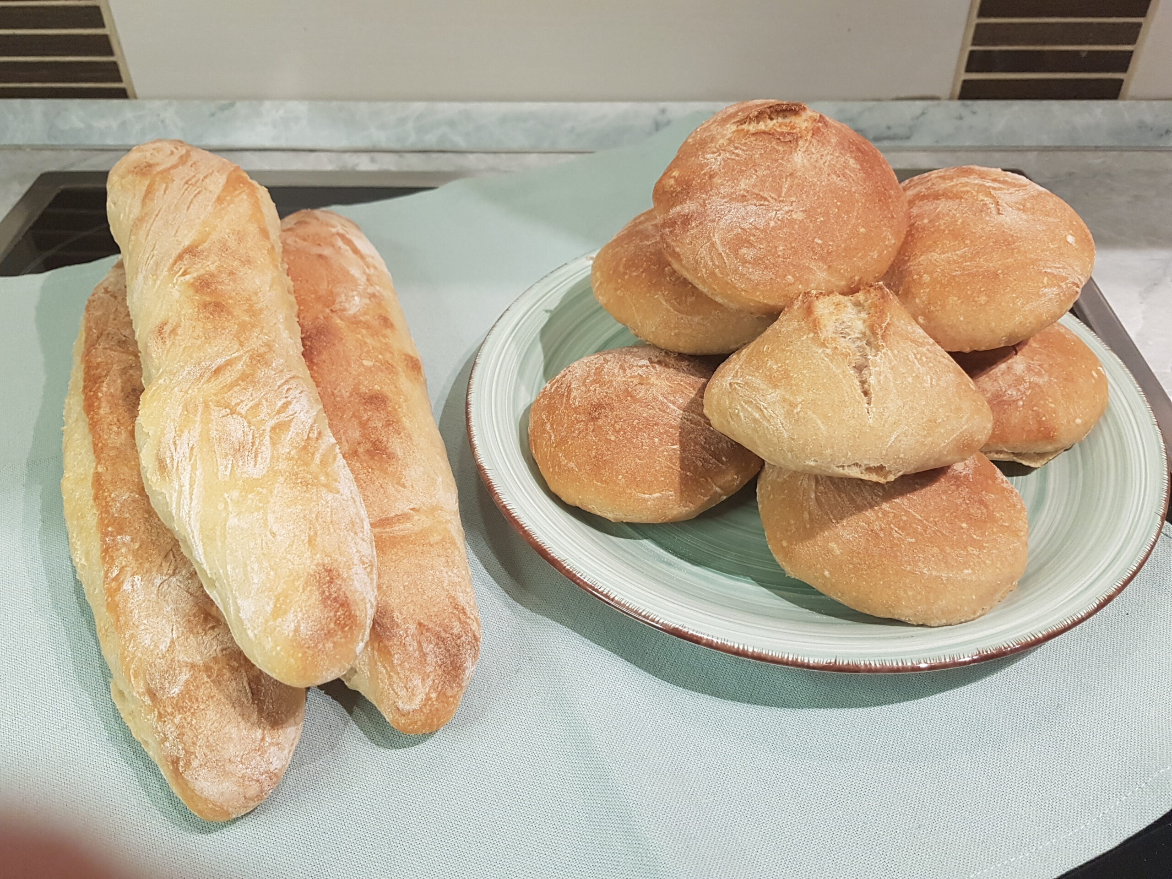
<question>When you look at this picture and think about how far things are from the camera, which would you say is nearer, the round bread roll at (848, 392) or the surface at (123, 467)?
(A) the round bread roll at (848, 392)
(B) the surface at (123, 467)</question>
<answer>A</answer>
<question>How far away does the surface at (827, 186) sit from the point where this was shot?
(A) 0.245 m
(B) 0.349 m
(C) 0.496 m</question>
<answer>C</answer>
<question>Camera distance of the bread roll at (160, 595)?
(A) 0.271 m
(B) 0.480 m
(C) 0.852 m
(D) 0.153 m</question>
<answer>B</answer>
